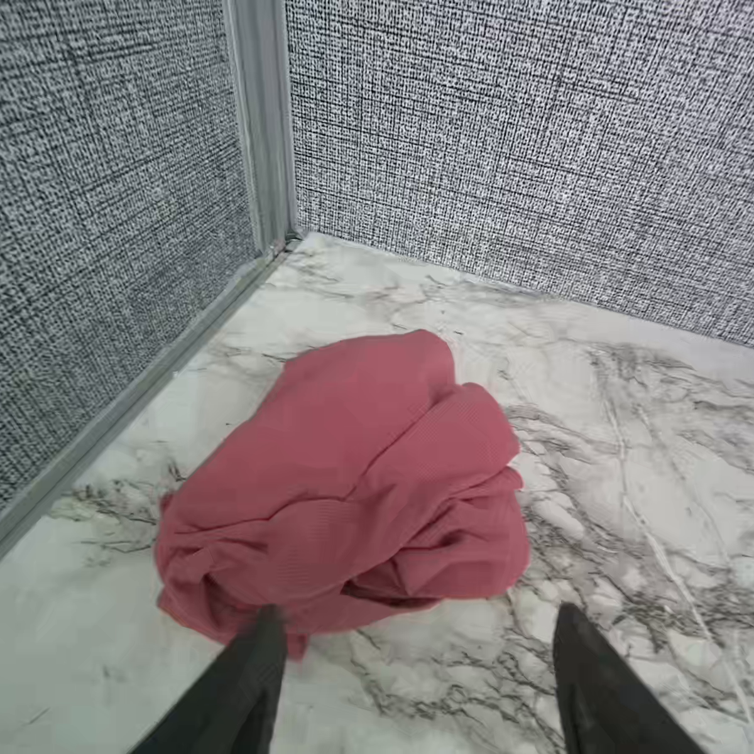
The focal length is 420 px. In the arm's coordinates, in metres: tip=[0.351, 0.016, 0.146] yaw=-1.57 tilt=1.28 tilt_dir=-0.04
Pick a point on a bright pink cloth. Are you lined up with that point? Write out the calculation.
Bright pink cloth: pixel (345, 514)
Going straight down, the gripper lands at: (371, 749)
Error right in the picture ≈ -0.021 m
Error up in the picture ≈ 0.083 m
Picture right, in the arm's axes = (cos(yaw), sin(yaw)) = (cos(-1.57), sin(-1.57)) = (0.001, -1.000)
Picture up, in the arm's axes = (-sin(yaw), cos(yaw)) = (1.000, 0.001)
Move = error right · picture right + error up · picture up = -0.021 · (0.001, -1.000) + 0.083 · (1.000, 0.001) = (0.083, 0.021) m
New position = tip + move = (0.351, 0.016) + (0.083, 0.021) = (0.434, 0.037) m
Length of the move = √(0.083² + 0.021²) = 0.086 m
Lined up (within 0.02 m)? 0.086 ≥ 0.02, so no
